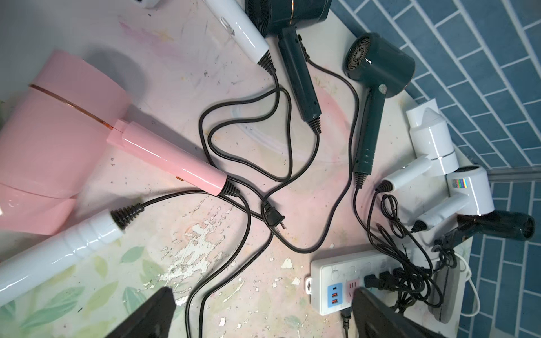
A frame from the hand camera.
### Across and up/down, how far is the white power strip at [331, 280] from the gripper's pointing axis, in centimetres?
11.3cm to the right; 19.7cm down

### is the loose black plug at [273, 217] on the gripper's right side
yes

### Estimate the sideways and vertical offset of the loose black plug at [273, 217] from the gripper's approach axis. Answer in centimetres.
1.4cm to the right; 8.9cm down

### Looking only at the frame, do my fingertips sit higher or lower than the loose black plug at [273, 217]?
lower

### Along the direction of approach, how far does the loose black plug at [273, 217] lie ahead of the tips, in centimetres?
17.3cm

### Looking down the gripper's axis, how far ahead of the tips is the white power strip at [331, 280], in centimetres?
15.2cm

